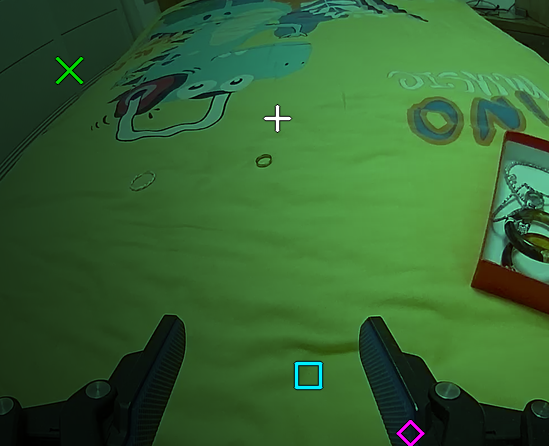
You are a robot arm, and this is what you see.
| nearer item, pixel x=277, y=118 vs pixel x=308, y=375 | pixel x=308, y=375 |
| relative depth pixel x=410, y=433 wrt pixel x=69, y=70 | -122.6 centimeters |
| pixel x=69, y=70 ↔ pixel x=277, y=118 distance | 137.1 centimeters |
